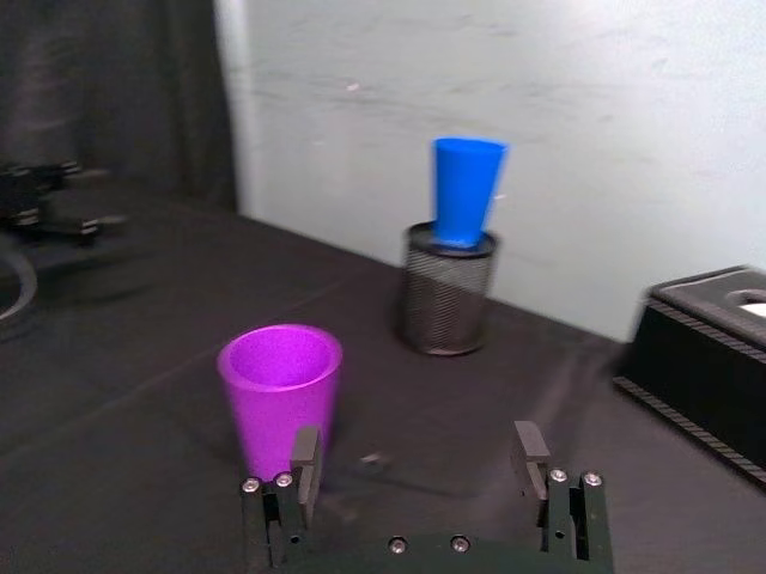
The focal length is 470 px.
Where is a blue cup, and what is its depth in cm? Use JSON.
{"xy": [466, 191], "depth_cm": 38.4}
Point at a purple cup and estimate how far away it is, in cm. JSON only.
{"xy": [280, 395], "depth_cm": 23.6}
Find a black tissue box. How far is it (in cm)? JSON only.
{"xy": [706, 358], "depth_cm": 31.8}
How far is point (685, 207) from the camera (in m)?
0.61
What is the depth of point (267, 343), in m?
0.29
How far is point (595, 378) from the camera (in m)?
0.40
